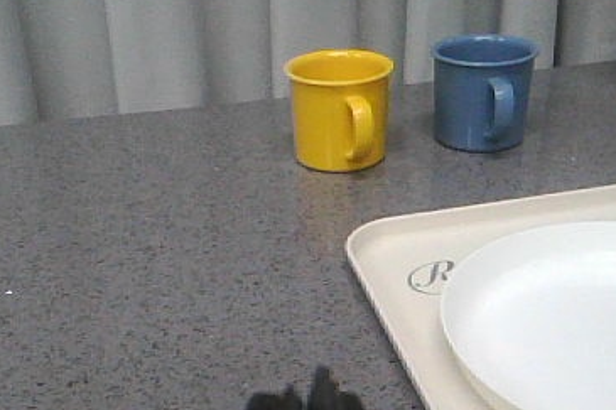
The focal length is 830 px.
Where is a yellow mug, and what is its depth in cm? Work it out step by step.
Location: (350, 100)
Endpoints: (292, 110), (387, 110)
Size in the image = 387 - 292 = 95 px
True size: about 6.7 cm
Depth = focal length * true size / size in the image = 830 * 6.7 / 95 = 58.5 cm
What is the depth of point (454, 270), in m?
0.42
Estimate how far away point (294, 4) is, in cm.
70.6
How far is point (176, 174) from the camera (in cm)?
60.0
